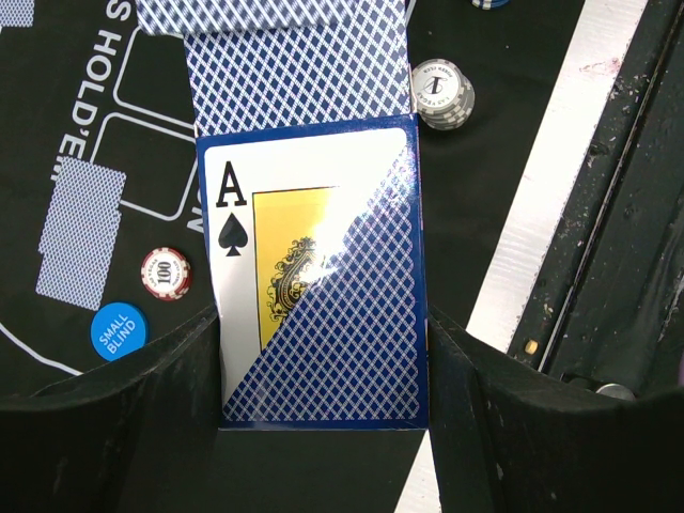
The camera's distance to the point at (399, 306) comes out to 5 inches.
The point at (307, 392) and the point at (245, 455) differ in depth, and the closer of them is the point at (307, 392).
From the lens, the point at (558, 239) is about 12 inches away.
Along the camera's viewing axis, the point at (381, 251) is 5 inches out.
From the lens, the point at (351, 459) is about 13 inches away.
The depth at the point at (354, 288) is 5 inches.
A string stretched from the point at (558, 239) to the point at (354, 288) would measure 10 inches.
